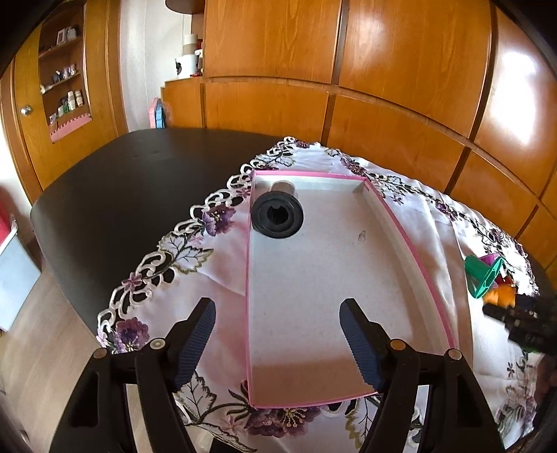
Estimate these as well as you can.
farther from camera: pixel 287,154 or the dark table near 115,195? Tell me briefly.
Pixel 287,154 is deeper.

Which sits further from the lens, pixel 288,91 or pixel 236,115? Tell me briefly.
Pixel 236,115.

How far from the dark table near 115,195 is pixel 123,305 in m? Tell me briefly.
About 0.258 m apart.

